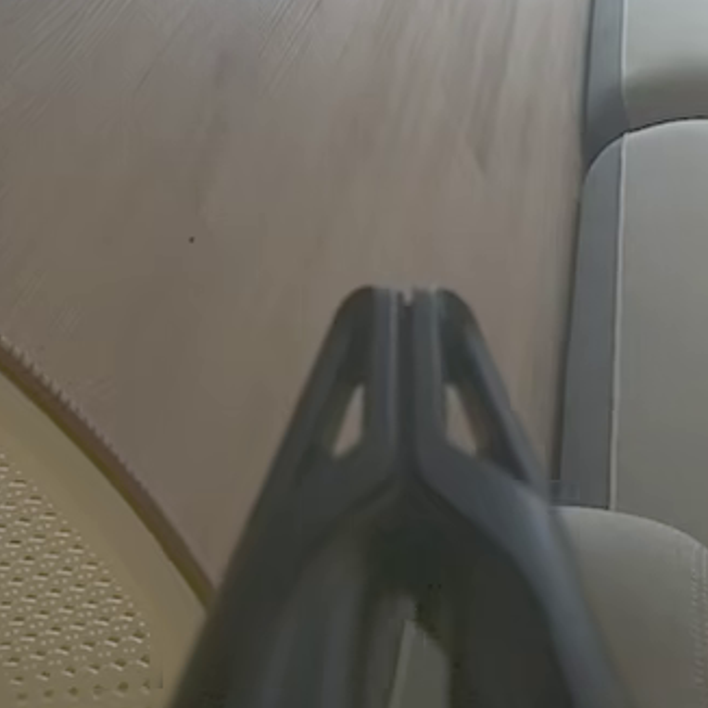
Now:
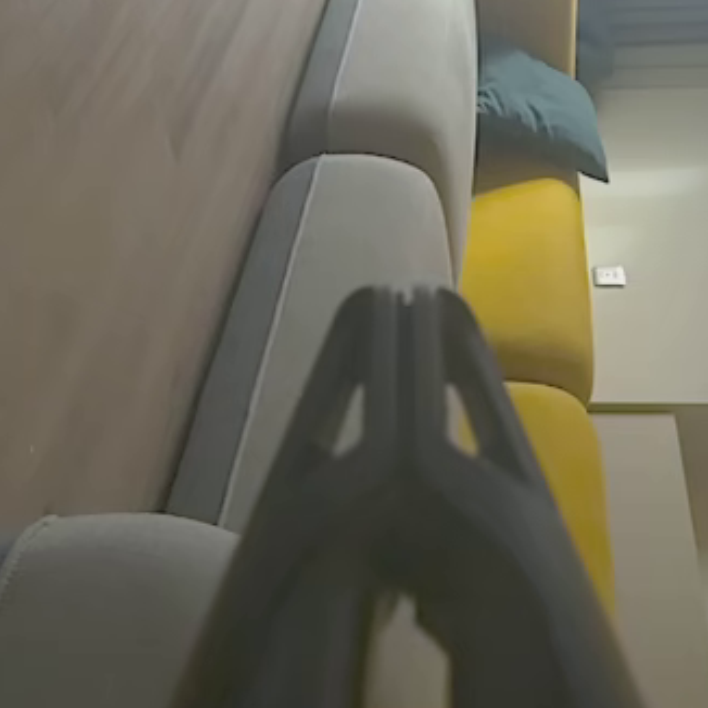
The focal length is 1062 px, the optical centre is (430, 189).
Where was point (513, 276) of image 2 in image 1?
out of view
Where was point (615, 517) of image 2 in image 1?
out of view
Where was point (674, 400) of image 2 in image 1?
out of view
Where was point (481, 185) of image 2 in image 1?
out of view
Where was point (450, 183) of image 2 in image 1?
out of view
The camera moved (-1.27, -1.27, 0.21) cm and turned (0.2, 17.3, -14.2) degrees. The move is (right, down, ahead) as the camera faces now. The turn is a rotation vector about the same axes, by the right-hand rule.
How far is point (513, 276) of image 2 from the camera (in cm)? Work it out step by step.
Same point in image 1: out of view, so can't triangulate
Depth ≈ 248.1 cm
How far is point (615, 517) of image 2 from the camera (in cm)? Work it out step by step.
Same point in image 1: out of view, so can't triangulate
Depth ≈ 237.2 cm
